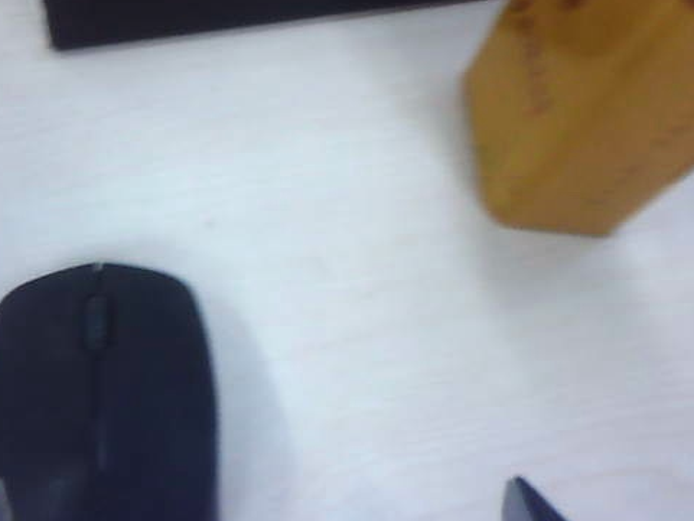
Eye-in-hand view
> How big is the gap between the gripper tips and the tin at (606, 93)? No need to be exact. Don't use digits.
Sixteen centimetres
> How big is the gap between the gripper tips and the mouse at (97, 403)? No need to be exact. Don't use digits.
Eight centimetres
